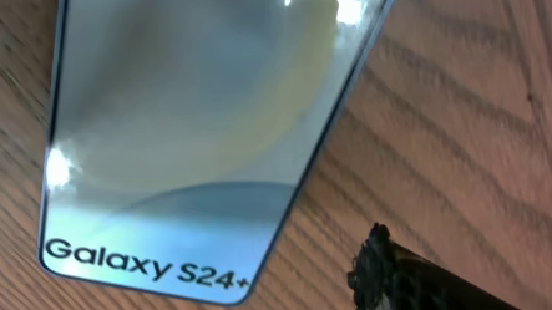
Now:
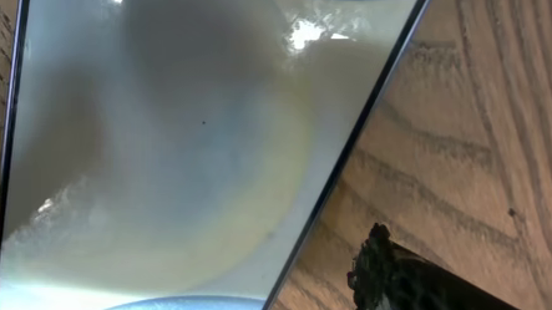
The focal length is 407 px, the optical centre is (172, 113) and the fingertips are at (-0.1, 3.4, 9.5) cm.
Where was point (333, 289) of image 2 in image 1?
[359, 181]
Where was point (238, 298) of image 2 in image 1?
[269, 183]
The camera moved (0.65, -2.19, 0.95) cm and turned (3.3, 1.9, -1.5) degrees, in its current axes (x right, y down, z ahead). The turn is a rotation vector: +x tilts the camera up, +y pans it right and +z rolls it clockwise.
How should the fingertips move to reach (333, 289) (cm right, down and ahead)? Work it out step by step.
Same point in image 1: (359, 181)
Lens distortion: small
Corrected for the turn = (359, 181) rotated by (-3.3, -1.9, 1.5) degrees = (343, 209)
Shift in y = 209 - 289 = -80 px
Pixels from centre = 209 - 113 = 96 px
Depth = (focal length * move down - pixels from centre * move ahead) / shift = (407 * (-2.19) - 96 * 0.95) / (-80) = (-891.33 - 91.2) / (-80) = -982.53 / (-80) = 12.3 cm
Right of the camera = (x - centre x) * depth / focal length = (333 - 172) * 12.3 / 407 = 4.9 cm
Down from the camera = (y - centre y) * depth / focal length = (289 - 113) * 12.3 / 407 = 5.3 cm
Offset = (right, down, depth) - fingertips = (4.9, 5.3, 12.3) - (-0.1, 3.4, 9.5) = (5.0, 1.9, 2.8) cm
If I closed now, would that point be between the fingertips? no
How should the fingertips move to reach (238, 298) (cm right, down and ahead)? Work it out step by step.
Same point in image 1: (269, 183)
Lens distortion: small
Corrected for the turn = (269, 183) rotated by (-3.3, -1.9, 1.5) degrees = (254, 209)
Shift in y = 209 - 298 = -89 px
Pixels from centre = 209 - 113 = 96 px
Depth = (focal length * move down - pixels from centre * move ahead) / shift = (407 * (-2.19) - 96 * 0.95) / (-89) = (-891.33 - 91.2) / (-89) = -982.53 / (-89) = 11.0 cm
Right of the camera = (x - centre x) * depth / focal length = (238 - 172) * 11.0 / 407 = 1.8 cm
Down from the camera = (y - centre y) * depth / focal length = (298 - 113) * 11.0 / 407 = 5.0 cm
Offset = (right, down, depth) - fingertips = (1.8, 5.0, 11.0) - (-0.1, 3.4, 9.5) = (1.9, 1.6, 1.5) cm
If I closed now, would that point be between the fingertips? no
